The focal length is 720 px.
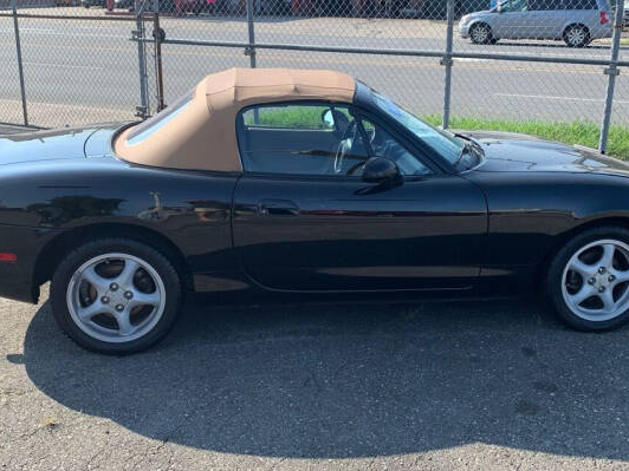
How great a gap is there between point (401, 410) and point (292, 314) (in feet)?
3.77

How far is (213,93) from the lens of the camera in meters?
3.95

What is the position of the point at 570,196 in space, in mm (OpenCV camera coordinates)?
(1383, -210, 3801)

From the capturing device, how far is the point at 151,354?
3845 mm

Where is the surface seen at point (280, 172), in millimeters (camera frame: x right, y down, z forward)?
(-175, -329, 3745)

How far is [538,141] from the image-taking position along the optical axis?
15.4 feet

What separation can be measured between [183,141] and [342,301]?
1205mm

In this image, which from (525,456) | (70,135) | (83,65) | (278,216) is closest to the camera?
(525,456)

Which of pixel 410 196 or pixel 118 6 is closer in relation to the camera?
pixel 410 196

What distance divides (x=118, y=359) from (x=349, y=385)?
4.01 feet

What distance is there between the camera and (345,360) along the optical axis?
3748 mm

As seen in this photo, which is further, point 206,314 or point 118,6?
point 118,6

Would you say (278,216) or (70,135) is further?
(70,135)

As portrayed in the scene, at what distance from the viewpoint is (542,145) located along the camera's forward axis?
4535 mm

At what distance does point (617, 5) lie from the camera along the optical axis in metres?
5.88

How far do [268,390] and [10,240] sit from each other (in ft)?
4.96

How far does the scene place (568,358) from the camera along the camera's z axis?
3.74 m

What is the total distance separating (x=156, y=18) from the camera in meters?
7.49

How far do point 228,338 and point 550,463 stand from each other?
71.6 inches

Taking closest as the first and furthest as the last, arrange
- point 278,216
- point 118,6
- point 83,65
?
point 278,216 → point 83,65 → point 118,6

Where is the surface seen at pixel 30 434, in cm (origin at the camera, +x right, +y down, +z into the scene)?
(-123, 86, 322)

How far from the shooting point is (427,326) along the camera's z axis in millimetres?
4090

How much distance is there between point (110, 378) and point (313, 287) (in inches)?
43.6
